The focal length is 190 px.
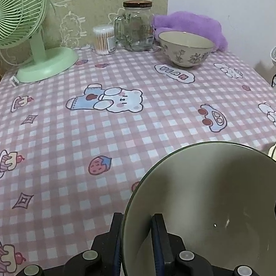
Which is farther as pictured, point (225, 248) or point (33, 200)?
point (33, 200)

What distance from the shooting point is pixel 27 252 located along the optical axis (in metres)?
0.158

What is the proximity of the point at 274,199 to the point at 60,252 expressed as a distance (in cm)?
20.5

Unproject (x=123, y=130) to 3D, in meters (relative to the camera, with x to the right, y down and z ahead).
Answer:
(-0.020, -0.011, 0.278)

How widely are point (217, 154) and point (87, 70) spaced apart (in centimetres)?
36.6

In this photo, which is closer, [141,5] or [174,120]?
[174,120]

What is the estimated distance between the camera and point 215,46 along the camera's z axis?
1.621 ft

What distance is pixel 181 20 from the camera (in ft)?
1.534

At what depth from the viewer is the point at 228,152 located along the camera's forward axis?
0.129m

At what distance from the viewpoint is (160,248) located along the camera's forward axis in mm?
78

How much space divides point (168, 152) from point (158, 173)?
137mm

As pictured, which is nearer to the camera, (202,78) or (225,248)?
(225,248)

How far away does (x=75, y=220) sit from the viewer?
7.37 inches

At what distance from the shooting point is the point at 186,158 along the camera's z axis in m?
0.126

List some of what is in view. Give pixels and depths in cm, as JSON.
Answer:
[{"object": "checked tablecloth", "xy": [78, 137], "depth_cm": 27.0}]

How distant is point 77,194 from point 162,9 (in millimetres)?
563

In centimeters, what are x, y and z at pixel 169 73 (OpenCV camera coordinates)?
(6.6, -14.2, 39.9)

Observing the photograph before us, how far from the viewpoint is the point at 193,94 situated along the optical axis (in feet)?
1.132
